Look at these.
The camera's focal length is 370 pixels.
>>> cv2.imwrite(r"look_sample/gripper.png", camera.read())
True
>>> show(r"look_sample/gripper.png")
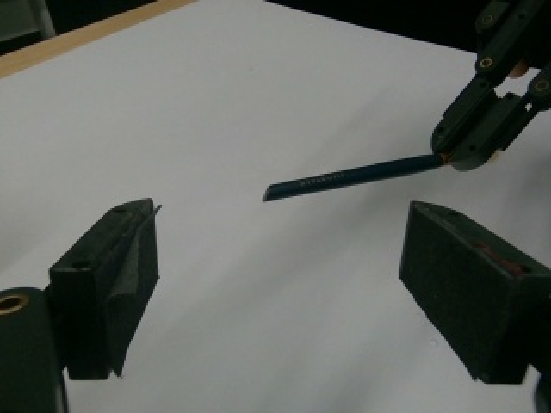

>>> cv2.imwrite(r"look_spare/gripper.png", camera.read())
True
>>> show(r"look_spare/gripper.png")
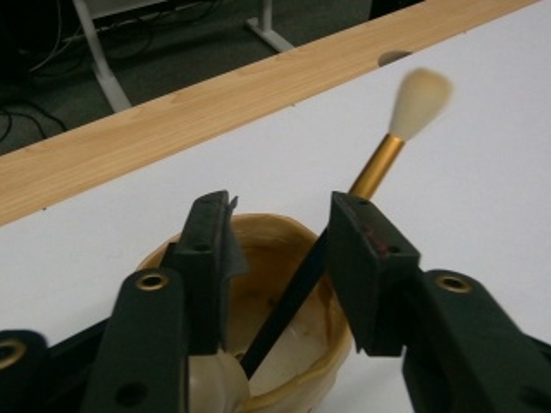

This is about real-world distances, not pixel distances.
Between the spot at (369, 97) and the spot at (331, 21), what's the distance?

1730 mm

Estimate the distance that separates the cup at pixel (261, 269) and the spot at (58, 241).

141 mm

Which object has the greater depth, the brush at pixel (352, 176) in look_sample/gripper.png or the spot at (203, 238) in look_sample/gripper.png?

the spot at (203, 238) in look_sample/gripper.png

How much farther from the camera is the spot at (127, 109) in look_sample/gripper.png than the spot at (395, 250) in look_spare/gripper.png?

255 mm

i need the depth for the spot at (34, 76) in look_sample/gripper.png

363 mm

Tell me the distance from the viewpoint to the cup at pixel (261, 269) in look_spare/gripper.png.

164 mm

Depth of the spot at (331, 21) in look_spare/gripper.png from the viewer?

1834 mm

